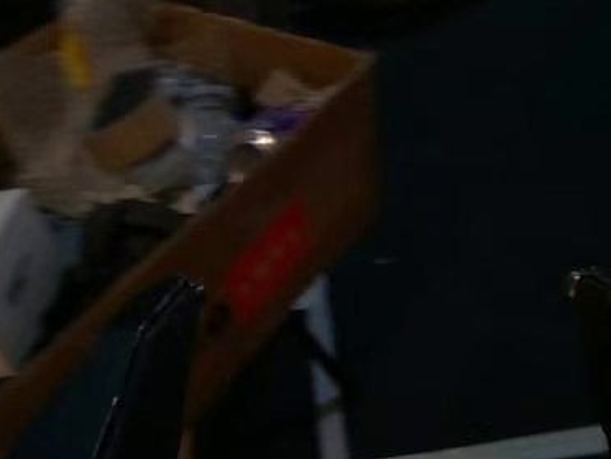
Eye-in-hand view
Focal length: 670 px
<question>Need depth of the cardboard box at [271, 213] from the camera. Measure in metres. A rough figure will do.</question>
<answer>0.49 m</answer>
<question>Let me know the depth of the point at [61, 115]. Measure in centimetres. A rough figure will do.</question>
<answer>61 cm</answer>
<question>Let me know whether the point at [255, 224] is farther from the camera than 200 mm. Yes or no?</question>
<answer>yes</answer>
